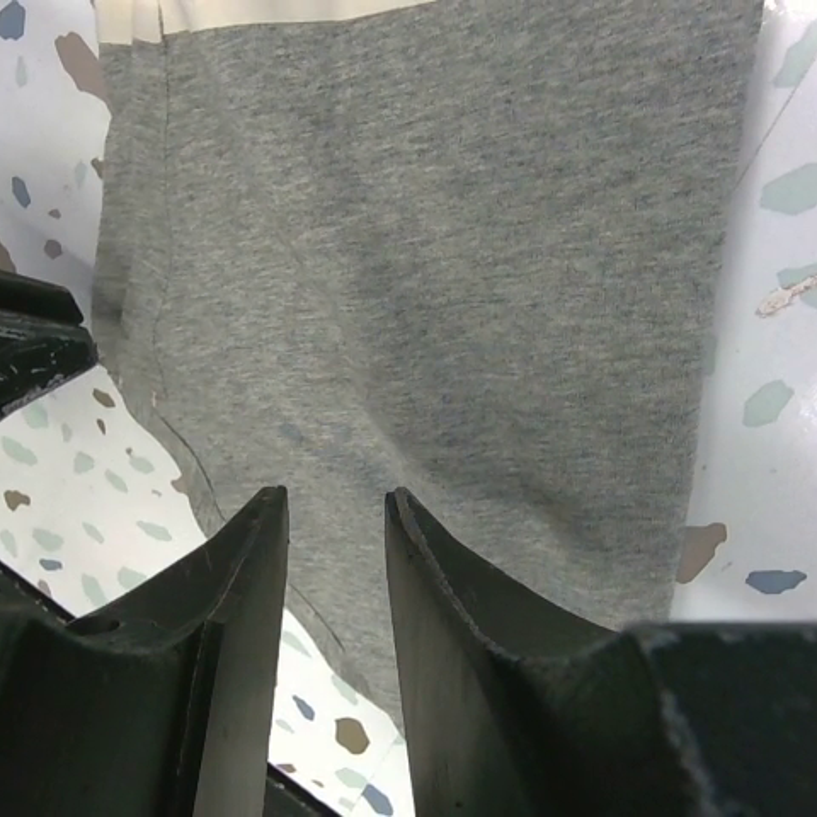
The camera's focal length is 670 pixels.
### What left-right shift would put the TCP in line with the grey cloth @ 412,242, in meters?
Close to 0.019 m right.

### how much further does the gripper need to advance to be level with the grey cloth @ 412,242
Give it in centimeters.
5.4 cm ahead.

